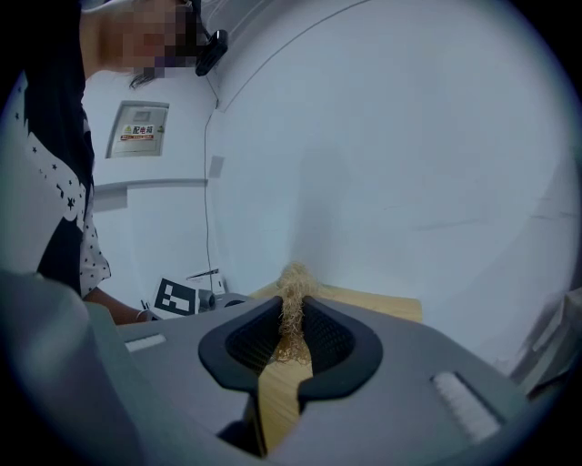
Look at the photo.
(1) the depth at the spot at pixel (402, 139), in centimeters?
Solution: About 29.7 centimeters from the camera.
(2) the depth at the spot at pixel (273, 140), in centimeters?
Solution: About 62.6 centimeters from the camera.
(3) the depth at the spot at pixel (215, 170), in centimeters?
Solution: About 104.4 centimeters from the camera.
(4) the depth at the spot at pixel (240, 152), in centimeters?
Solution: About 82.4 centimeters from the camera.
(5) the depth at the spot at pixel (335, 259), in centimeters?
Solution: About 51.7 centimeters from the camera.
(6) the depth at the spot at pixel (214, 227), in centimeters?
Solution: About 110.5 centimeters from the camera.
